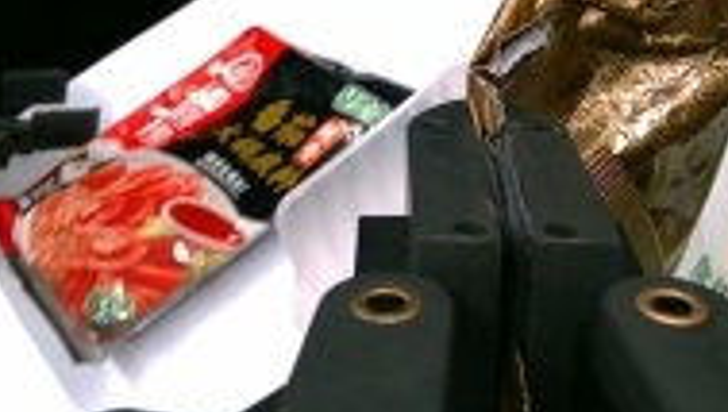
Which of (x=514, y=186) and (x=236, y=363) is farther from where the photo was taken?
(x=236, y=363)

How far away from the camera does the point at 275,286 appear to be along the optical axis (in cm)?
42.6

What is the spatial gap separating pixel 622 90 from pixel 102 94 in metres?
0.522

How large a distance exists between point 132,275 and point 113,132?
0.407 ft

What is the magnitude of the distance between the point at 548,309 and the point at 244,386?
1.078 feet

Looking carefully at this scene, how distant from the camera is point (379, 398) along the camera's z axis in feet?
0.204

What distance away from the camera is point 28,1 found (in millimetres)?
1123

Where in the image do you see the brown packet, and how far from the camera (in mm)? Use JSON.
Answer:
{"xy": [633, 28], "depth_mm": 117}

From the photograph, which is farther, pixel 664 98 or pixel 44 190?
pixel 44 190

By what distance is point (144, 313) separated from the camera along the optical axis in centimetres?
40.8

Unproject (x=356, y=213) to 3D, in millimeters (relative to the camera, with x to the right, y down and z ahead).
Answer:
(-3, 3, 351)

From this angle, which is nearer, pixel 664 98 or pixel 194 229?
pixel 664 98

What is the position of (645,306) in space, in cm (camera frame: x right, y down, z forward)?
(2.5, 0.9, 7.3)

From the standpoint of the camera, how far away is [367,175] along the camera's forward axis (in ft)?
1.135

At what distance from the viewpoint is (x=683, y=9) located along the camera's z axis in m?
0.114

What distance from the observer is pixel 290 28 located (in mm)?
574

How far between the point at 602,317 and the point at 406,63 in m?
0.450

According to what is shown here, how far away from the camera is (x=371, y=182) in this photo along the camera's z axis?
350 mm
